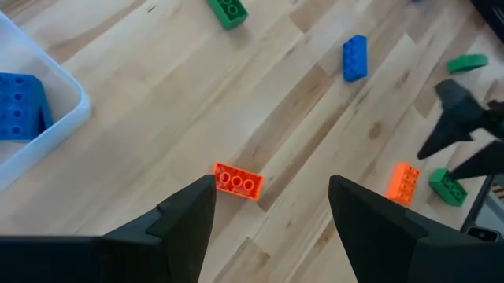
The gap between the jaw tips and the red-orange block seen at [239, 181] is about twenty-two centimetres.
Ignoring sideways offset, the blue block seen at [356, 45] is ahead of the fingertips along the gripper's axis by thirty-three centimetres.
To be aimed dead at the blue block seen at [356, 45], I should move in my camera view up.
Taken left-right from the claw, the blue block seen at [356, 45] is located fifteen centimetres right.
